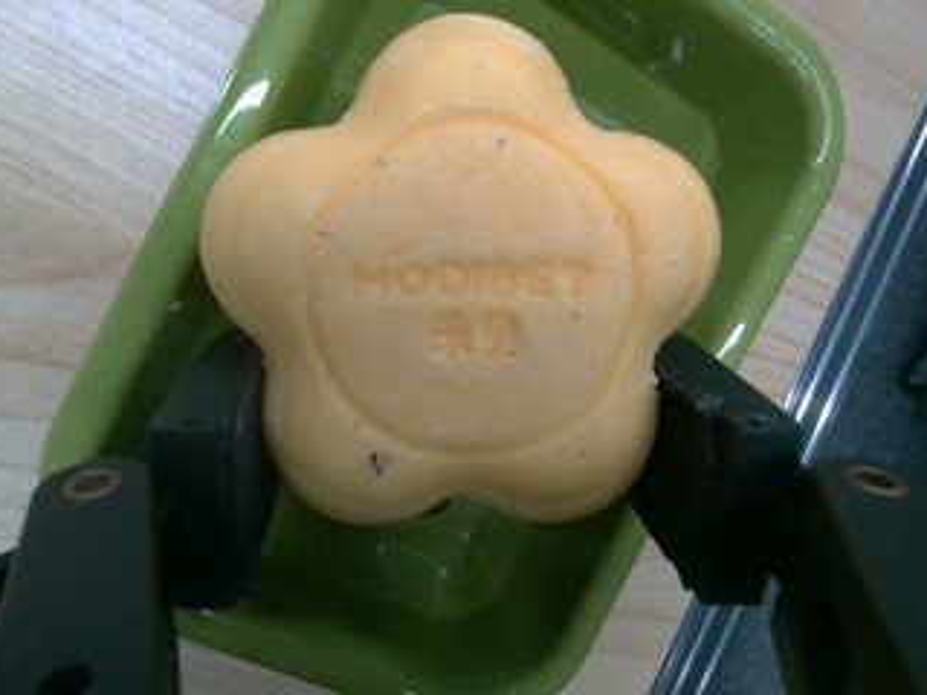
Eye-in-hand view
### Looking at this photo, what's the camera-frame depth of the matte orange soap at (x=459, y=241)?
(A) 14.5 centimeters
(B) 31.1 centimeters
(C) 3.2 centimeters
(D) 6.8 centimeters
D

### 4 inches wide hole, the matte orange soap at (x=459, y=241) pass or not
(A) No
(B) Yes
B

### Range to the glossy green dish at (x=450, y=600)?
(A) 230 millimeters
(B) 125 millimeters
B

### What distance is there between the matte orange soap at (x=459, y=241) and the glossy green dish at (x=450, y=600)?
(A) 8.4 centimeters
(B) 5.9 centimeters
A

